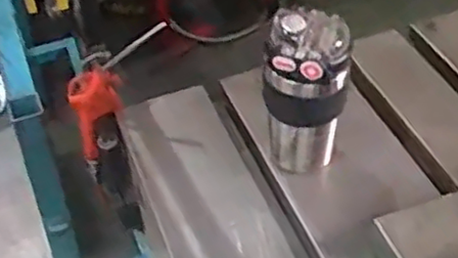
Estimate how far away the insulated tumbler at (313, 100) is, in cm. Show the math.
Edges: (310, 7), (299, 173)
Actual size ~ 17.2 cm
Size in pixels = sqrt((310 - 299)**2 + (173 - 7)**2) = 166 px
Focal length ~ 680 px
Depth = focal length * actual size / size in pixels = 680 * 17.2 / 166 = 70.5 cm
